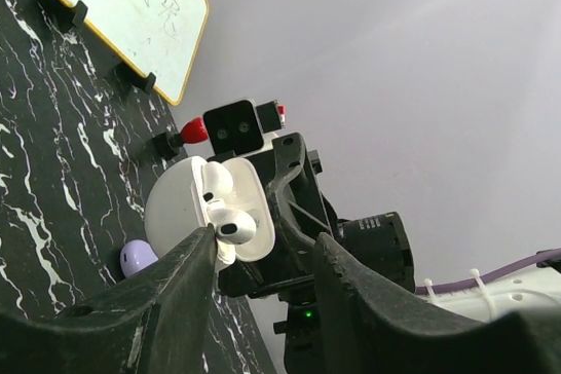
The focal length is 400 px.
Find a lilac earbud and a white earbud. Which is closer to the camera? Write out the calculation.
Lilac earbud: pixel (137, 254), depth ≈ 38.4 cm
White earbud: pixel (235, 225), depth ≈ 15.2 cm
Compare the depths: 15.2 < 38.4
Closer: white earbud
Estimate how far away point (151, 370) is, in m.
0.07
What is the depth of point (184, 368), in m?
0.10
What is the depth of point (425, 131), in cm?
66.2
